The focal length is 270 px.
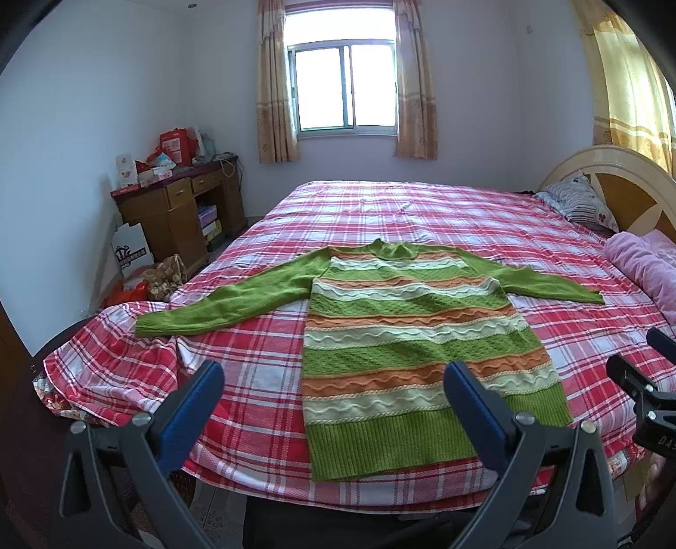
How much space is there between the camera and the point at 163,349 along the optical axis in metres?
0.35

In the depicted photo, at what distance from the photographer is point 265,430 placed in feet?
0.90

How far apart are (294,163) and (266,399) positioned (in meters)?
2.35

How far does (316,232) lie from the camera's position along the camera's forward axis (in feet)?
2.61

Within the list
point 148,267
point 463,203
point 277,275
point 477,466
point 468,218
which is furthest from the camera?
point 148,267

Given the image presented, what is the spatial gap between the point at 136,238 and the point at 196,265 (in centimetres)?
52.8

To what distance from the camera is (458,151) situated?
2.04 meters

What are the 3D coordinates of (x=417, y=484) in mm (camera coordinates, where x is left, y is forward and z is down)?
(-95, 223, 242)

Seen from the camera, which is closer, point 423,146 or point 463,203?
point 463,203

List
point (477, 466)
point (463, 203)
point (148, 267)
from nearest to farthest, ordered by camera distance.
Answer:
point (477, 466) → point (463, 203) → point (148, 267)

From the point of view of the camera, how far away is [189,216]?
5.405 feet

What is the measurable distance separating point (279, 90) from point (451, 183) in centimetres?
178.2

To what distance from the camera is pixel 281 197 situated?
247.1cm

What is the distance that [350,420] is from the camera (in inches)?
11.07

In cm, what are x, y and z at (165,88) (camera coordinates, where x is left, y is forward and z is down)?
(158.6, 160.2, -177.5)

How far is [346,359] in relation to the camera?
0.36 metres

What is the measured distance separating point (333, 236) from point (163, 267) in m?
1.32

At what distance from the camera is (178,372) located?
0.33m

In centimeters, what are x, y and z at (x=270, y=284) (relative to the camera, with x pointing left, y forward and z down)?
(13.6, 52.1, 2.0)

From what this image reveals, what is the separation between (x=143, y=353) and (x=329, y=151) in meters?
2.27

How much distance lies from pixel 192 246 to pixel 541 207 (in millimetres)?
2313

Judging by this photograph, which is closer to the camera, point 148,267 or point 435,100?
point 148,267
